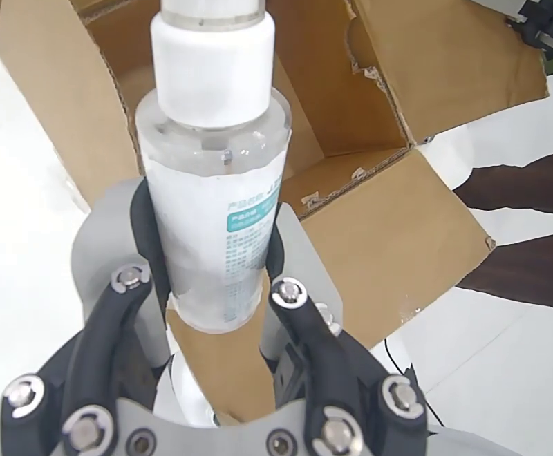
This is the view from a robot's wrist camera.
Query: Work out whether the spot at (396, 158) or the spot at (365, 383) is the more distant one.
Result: The spot at (396, 158)
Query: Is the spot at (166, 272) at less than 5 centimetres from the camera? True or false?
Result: False
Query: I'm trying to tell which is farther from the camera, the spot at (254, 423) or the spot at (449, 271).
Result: The spot at (449, 271)
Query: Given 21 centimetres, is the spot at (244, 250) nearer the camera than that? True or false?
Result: True
